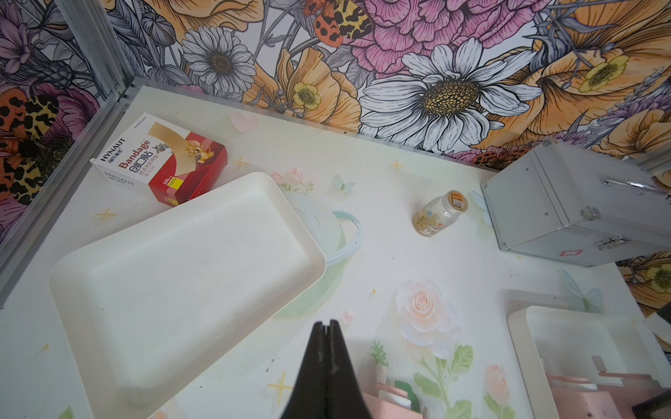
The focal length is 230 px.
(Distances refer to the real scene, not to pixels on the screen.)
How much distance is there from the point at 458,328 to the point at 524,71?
44.3 cm

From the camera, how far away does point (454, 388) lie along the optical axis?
0.347m

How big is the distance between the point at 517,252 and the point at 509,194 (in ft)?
0.389

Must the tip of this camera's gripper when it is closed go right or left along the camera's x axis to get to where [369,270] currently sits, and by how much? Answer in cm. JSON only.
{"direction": "right", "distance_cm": 6.9}

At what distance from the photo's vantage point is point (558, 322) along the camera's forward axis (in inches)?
17.71

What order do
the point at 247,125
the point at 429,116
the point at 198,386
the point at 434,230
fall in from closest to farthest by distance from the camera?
the point at 198,386 < the point at 434,230 < the point at 247,125 < the point at 429,116

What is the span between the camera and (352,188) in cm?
46.6

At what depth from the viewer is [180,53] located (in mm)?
439

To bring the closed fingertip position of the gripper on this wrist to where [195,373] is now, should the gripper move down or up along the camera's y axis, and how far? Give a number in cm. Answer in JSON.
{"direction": "down", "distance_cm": 12.7}

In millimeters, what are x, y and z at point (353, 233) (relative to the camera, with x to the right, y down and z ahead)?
(45, 51, 421)

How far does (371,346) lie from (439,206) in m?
0.238

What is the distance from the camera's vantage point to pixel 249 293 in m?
0.326

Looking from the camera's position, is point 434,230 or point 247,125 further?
point 247,125

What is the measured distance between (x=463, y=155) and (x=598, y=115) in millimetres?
252

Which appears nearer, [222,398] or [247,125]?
[222,398]

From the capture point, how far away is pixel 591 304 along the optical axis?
19.65 inches

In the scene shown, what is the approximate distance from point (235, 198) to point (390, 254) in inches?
11.06

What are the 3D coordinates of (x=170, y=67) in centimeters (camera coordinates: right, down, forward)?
(-30.9, -24.9, 46.1)

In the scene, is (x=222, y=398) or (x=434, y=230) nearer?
(x=222, y=398)

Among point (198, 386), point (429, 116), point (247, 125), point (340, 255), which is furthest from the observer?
point (429, 116)

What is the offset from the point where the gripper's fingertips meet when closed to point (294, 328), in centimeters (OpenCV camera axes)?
(-4.7, 11.2, 22.9)

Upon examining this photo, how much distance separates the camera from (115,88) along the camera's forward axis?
1.511 feet

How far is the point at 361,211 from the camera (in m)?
0.447

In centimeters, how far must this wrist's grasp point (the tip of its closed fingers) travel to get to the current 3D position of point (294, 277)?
26.9

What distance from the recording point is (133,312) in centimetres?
28.4

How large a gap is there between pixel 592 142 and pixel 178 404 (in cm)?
91.2

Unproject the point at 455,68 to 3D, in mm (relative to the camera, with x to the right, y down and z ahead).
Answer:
(233, -231, 429)
